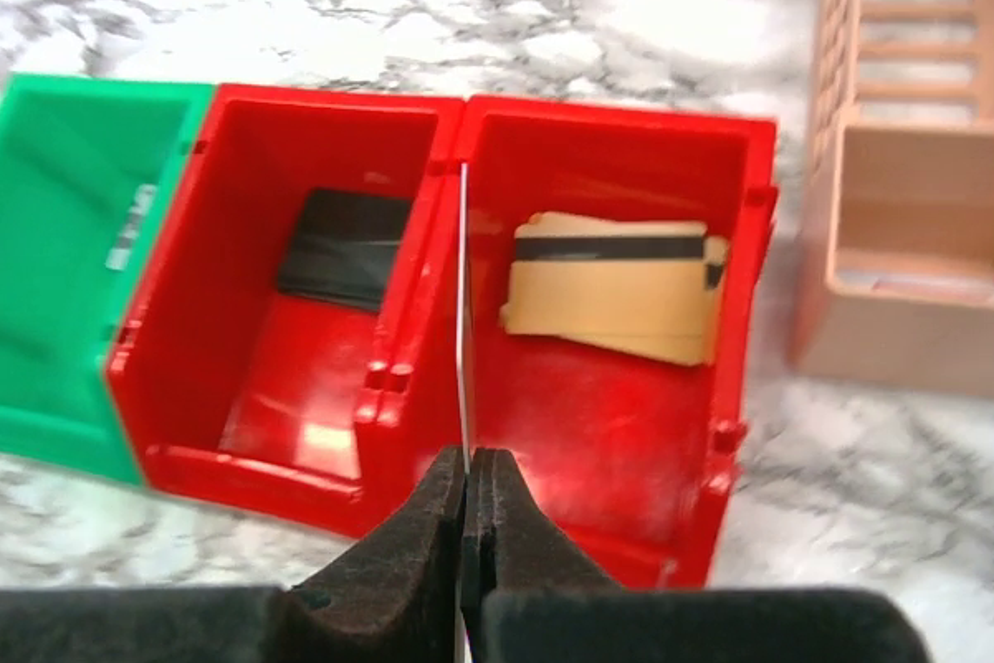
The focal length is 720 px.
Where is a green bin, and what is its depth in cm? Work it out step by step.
Location: (9, 318)
Opposite edges: (7, 451), (75, 77)
Apparent size = sqrt((75 - 7)^2 + (451 - 77)^2) = 380 px
True size: about 18.1 cm
Depth = focal length * true size / apparent size = 720 * 18.1 / 380 = 34.3 cm
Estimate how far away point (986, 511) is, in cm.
27.3
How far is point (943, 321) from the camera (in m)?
0.229
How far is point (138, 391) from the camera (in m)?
0.288
